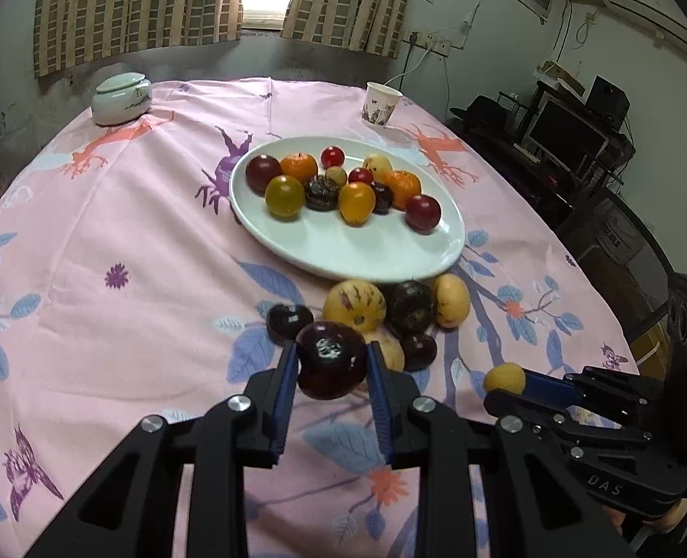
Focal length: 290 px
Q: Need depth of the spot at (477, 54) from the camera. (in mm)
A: 1030 mm
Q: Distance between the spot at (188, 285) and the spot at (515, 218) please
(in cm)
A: 44.8 cm
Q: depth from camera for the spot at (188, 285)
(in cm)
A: 21.6 cm
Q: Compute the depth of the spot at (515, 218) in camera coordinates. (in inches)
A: 15.6 in
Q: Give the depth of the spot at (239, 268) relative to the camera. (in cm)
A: 23.0 cm
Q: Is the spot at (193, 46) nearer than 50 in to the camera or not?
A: yes
